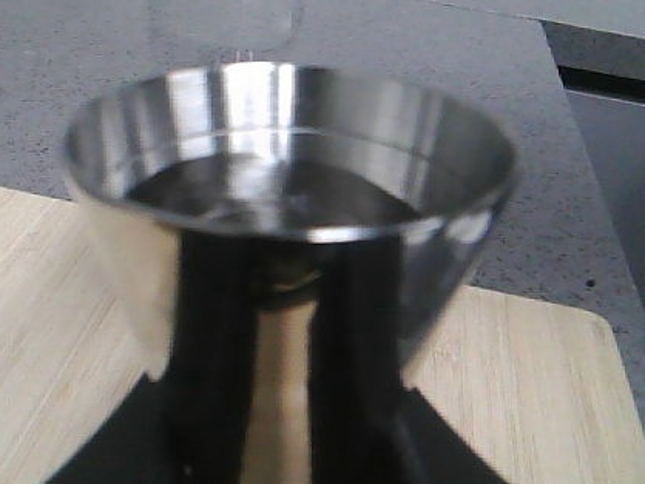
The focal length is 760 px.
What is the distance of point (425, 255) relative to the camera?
0.063m

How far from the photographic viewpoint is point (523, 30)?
26.28 inches

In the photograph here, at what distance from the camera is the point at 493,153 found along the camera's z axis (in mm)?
80

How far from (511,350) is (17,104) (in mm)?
294

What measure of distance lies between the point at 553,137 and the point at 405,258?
451mm

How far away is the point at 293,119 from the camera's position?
0.097 metres

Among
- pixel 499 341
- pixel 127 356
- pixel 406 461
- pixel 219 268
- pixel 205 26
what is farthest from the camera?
pixel 205 26

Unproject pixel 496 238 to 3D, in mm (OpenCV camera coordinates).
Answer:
(83, -2, 373)

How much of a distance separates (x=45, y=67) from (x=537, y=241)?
12.04 inches

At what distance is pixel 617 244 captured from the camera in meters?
0.388

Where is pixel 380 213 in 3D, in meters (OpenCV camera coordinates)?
(0.007, -0.004, 0.093)

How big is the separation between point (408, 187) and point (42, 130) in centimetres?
34.2

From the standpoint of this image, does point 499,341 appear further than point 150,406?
Yes

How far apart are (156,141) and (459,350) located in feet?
0.658

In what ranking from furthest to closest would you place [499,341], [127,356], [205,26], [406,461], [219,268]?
1. [205,26]
2. [499,341]
3. [127,356]
4. [406,461]
5. [219,268]

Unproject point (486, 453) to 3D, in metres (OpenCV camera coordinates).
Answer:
(0.048, 0.062, 0.237)

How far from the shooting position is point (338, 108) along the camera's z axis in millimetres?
95

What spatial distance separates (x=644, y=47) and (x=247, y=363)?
0.729 m

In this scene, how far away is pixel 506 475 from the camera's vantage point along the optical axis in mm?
232

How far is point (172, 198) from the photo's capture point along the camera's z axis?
0.092m

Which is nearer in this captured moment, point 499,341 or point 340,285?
point 340,285

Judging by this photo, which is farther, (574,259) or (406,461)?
(574,259)

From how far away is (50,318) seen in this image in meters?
0.253
